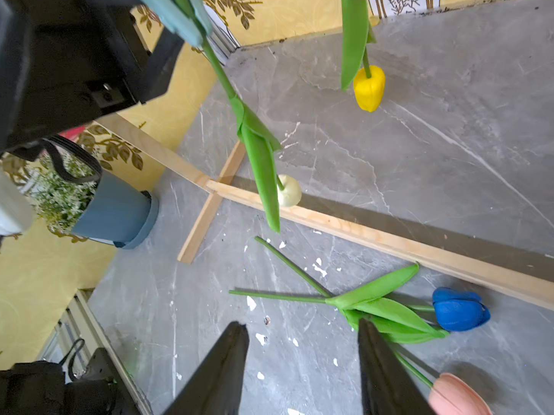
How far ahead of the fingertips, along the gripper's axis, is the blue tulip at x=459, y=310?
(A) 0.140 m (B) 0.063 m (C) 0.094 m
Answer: (C) 0.094 m
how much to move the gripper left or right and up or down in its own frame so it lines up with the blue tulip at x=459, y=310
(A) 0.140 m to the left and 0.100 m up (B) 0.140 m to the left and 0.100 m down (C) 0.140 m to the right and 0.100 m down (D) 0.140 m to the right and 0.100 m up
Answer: (C) 0.140 m to the right and 0.100 m down
